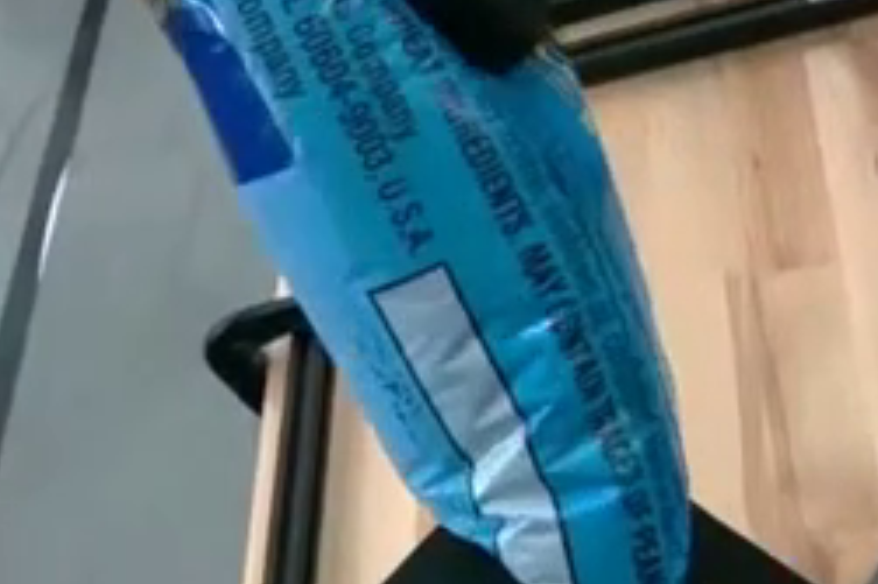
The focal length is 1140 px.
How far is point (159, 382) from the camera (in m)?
1.83
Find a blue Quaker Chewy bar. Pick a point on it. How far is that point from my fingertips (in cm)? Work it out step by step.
Where the fingertips would meet: at (576, 527), depth ~ 11.0 cm
Blue Quaker Chewy bar: at (418, 166), depth ~ 7.2 cm
Ahead = object depth - fingertip depth = 7.2 - 11.0 = -3.8 cm
Right of the fingertips ~ -1.4 cm
Down from the fingertips ~ -2.9 cm
Straight-line distance = sqrt(ahead**2 + right**2 + down**2) = sqrt((-3.8)**2 + (-1.4)**2 + (-2.9)**2) = 5.0 cm
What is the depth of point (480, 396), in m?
0.08
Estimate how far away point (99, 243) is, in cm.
205.7
